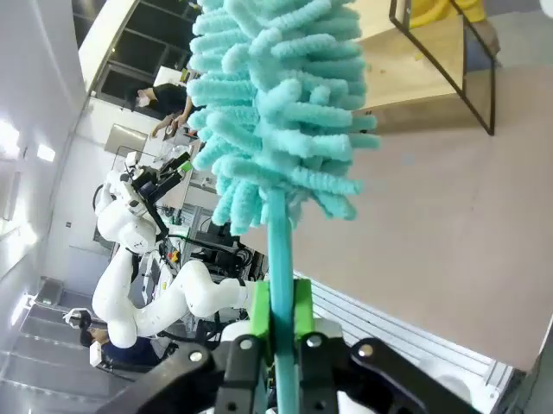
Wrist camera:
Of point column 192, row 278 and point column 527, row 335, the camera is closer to point column 527, row 335.
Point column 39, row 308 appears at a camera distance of 385.8 cm.
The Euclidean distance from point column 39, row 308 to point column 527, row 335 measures 567.1 cm.
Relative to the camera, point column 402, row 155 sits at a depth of 72.4 cm.
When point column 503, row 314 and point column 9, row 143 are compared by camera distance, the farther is point column 9, row 143.
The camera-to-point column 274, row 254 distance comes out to 12.1 cm.
